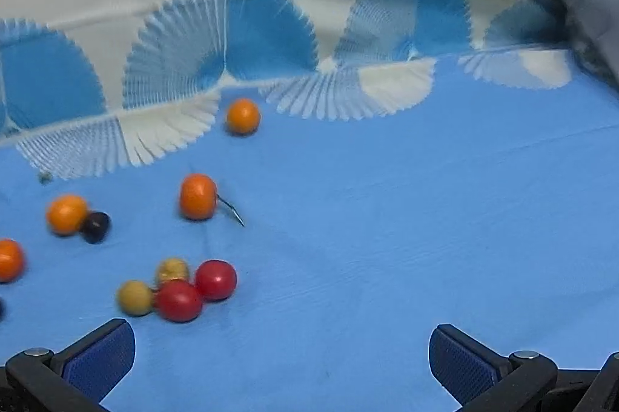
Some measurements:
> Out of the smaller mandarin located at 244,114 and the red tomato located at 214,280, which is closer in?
the red tomato
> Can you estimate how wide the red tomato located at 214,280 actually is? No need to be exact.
0.03 m
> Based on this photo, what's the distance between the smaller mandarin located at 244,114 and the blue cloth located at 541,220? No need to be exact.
0.32 m
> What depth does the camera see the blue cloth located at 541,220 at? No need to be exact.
0.36 m
